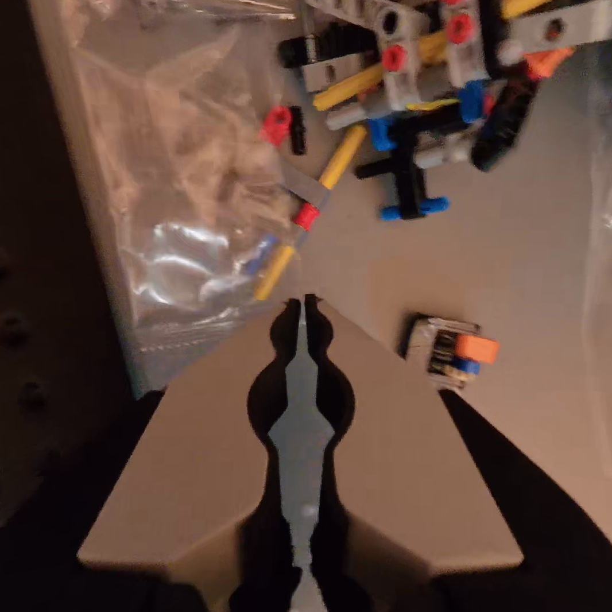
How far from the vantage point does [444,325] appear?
164 millimetres

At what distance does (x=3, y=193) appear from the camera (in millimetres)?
153

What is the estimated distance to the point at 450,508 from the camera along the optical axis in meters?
0.07

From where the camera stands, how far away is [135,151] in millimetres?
171

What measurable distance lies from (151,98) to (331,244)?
82 millimetres

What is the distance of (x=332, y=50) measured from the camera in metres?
0.15

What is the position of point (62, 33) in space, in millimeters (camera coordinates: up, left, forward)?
(95, 85, 172)

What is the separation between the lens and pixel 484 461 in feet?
0.25

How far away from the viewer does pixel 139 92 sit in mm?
172

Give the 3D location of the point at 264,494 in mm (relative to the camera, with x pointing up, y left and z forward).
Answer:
(-30, 6, 70)

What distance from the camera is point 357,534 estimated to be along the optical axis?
0.218ft

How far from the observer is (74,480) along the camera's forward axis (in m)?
0.07

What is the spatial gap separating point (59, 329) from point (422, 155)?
0.13 m

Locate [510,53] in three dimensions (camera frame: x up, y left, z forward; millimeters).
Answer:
(56, -47, 111)
